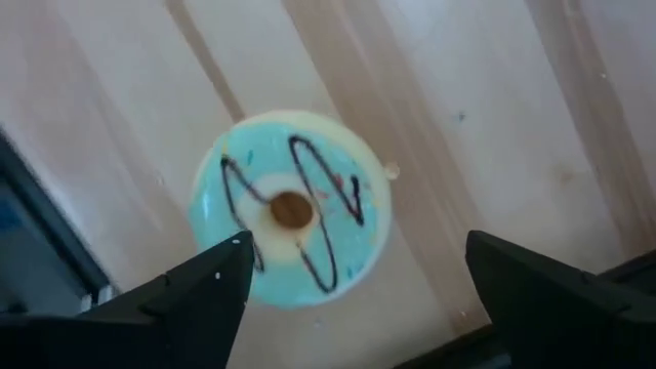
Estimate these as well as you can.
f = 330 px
**Question:** How far does the teal-iced donut located at column 292, row 209 lie from the point of view of this shot?
A) 20.7 centimetres
B) 13.0 centimetres
**Answer:** B

**Question:** Along the viewing direction, how far away is the surface at column 556, row 218?
A) 3.4 centimetres
B) 15.4 centimetres
C) 32.8 centimetres
D) 7.2 centimetres
**Answer:** B

**Question:** Checking: how far is the surface at column 562, row 23 from the teal-iced donut located at column 292, row 209?
A) 13.5 centimetres
B) 8.5 centimetres
**Answer:** A

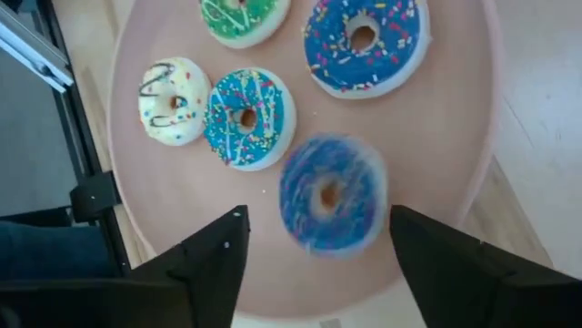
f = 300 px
**Question:** How far does the pink plate located at column 455, row 173 lie from the point of view of this shot?
A) 1.2 centimetres
B) 10.2 centimetres
C) 5.0 centimetres
D) 2.5 centimetres
**Answer:** B

**Question:** Along the viewing direction, how far away is the blue sprinkled donut located at column 332, row 193?
A) 11.8 centimetres
B) 7.9 centimetres
**Answer:** A

**Question:** Checking: how far is the blue sprinkled donut located at column 332, row 193 from the pink plate located at column 455, row 173?
A) 2.7 centimetres
B) 4.4 centimetres
C) 12.2 centimetres
D) 7.4 centimetres
**Answer:** B

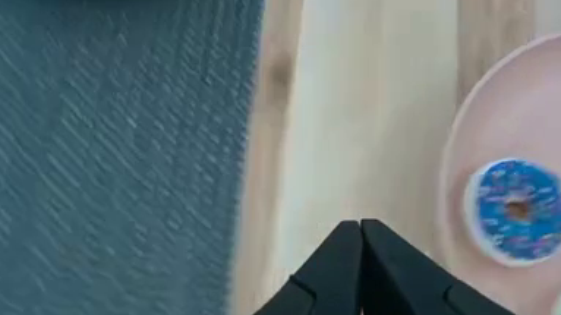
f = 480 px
**Question:** How far does the surface at column 60, row 56 lie from the point of view of this shot?
A) 12.4 centimetres
B) 25.7 centimetres
**Answer:** B

**Question:** Along the viewing direction, how far away is the pink plate located at column 492, row 112?
A) 48.0 centimetres
B) 22.9 centimetres
**Answer:** B

**Question:** Checking: how far is the pink plate located at column 492, row 112 from the surface at column 60, row 56?
A) 5.2 centimetres
B) 2.5 centimetres
C) 10.8 centimetres
D) 22.4 centimetres
**Answer:** D

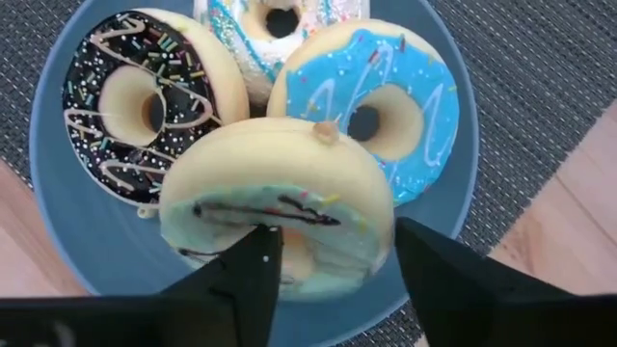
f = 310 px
**Question:** How far does the yellow-green donut located at column 281, row 206 lie from the point of view of this shot?
A) 18.5 centimetres
B) 9.2 centimetres
**Answer:** B

**Question:** Along the viewing direction, how far away is the blue plate located at column 58, row 206?
A) 13.4 centimetres
B) 6.2 centimetres
**Answer:** A

**Question:** Checking: how far is the teal donut located at column 280, row 159 from the surface at column 407, row 21?
A) 19.4 centimetres
B) 11.3 centimetres
**Answer:** B

